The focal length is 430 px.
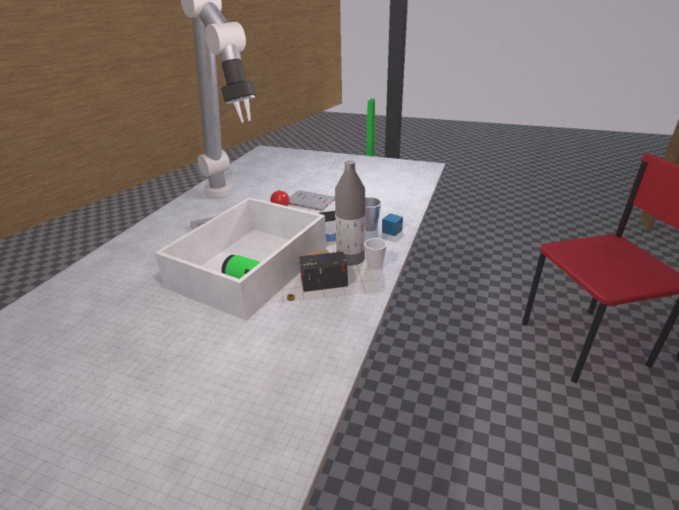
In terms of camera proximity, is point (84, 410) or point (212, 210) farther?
point (212, 210)

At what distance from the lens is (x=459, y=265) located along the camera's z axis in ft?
8.746

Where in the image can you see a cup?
(375, 254)

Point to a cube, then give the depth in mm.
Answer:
(392, 224), 1447 mm

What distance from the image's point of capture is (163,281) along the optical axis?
4.026 ft

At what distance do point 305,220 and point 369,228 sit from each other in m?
0.241

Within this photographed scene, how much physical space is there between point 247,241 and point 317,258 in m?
0.345

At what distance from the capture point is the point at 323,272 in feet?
3.896

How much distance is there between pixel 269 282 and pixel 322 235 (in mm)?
273

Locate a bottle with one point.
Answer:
[350, 215]

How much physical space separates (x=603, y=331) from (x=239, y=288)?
1.918 m

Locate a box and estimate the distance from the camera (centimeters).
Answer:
(323, 271), 118.6 centimeters

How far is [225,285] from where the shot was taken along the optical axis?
3.559ft

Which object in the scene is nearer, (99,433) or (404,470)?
(99,433)

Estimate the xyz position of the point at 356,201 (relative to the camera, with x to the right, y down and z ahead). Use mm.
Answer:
(46, -148, 1209)

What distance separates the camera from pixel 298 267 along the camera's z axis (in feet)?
4.192

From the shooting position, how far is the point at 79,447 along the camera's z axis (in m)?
0.818

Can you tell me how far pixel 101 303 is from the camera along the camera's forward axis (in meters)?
1.191

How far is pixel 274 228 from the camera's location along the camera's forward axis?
1464 millimetres

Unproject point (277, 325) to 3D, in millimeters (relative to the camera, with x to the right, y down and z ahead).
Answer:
(-158, 177, 1098)

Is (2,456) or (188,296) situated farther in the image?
(188,296)
